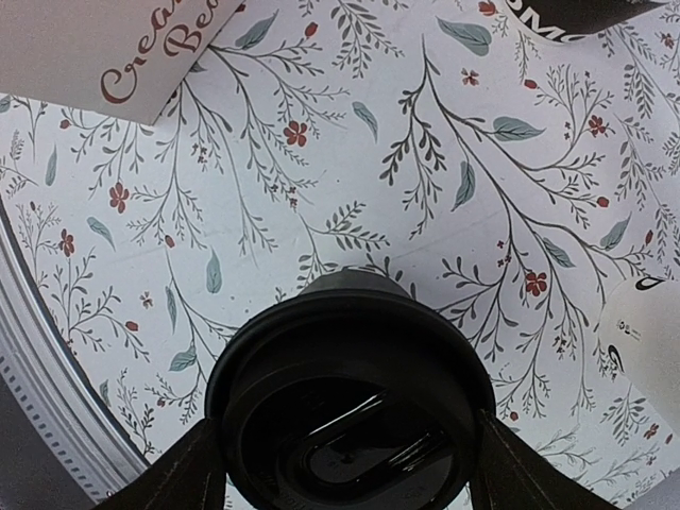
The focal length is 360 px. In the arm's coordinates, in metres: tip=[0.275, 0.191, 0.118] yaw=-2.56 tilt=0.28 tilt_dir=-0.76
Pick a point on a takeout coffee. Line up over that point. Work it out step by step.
Takeout coffee: pixel (556, 20)
Where the gripper would land: (346, 438)
Error right in the picture: about 0.106 m
Error up in the picture: about 0.158 m
Picture right, in the arm's axes = (cos(yaw), sin(yaw)) = (cos(-2.56), sin(-2.56)) = (-0.836, -0.549)
Picture up, in the arm's axes = (-sin(yaw), cos(yaw)) = (0.549, -0.836)
Move = error right * picture right + error up * picture up = 0.106 * (-0.836, -0.549) + 0.158 * (0.549, -0.836) = (-0.002, -0.190) m
Goal = tip + move = (0.275, 0.191) + (-0.002, -0.190) = (0.273, 0.001) m
Length of the move = sqrt((-0.002)^2 + (-0.190)^2) = 0.190 m
Lined up to begin with (within 0.02 m)? 0.190 >= 0.02, so no
